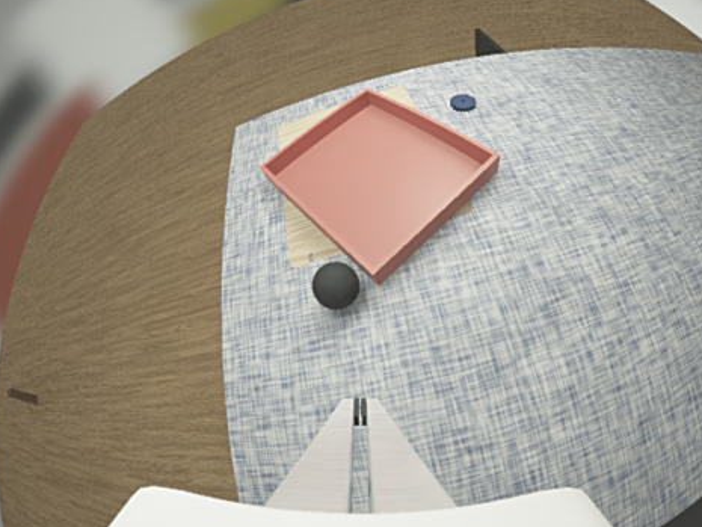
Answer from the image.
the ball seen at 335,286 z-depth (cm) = 37.1
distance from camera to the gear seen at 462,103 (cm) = 52.0
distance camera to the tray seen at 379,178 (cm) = 49.2
